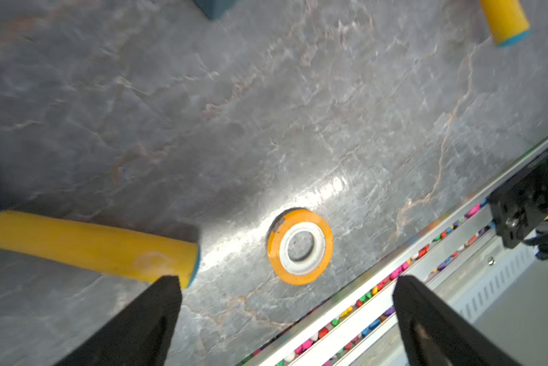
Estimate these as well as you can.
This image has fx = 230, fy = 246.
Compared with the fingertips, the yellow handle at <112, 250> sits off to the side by 9.5 centimetres to the left.
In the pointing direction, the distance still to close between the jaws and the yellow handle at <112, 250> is 3.0 centimetres.
